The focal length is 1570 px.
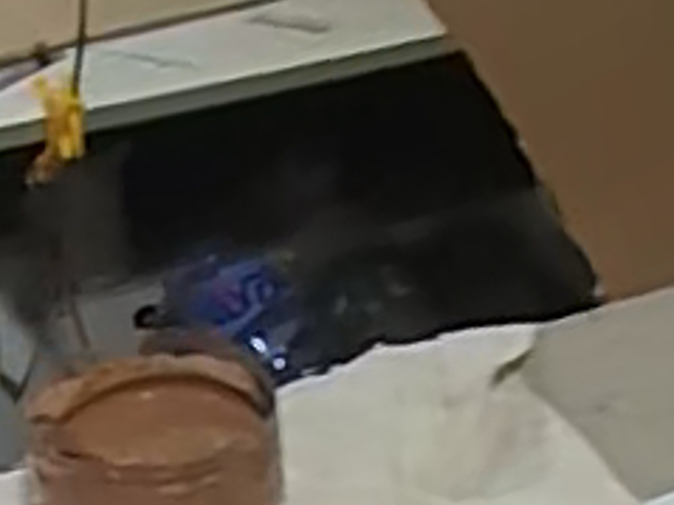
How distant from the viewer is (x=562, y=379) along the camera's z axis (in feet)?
2.58

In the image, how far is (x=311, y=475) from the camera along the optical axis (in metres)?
0.73

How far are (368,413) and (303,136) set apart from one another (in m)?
0.73

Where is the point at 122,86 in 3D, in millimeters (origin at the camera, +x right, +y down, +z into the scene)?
(-181, -140, 1308)

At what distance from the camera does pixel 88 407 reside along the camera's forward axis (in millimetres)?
703

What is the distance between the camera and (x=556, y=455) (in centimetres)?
71.5

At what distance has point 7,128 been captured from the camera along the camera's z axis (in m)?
1.26

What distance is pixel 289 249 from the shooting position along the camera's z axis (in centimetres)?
174.3

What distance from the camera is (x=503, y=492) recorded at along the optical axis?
689 mm

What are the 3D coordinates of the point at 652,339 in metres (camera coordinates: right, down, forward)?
(0.161, 0.044, 0.825)

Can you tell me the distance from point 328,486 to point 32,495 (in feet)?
0.44

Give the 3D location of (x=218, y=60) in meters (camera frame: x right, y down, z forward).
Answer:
(-0.103, -0.167, 1.353)

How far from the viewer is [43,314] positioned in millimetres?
1719

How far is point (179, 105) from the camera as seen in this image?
132.1cm

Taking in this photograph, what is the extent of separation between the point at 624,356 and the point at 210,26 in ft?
2.46

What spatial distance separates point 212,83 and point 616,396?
62.6 centimetres
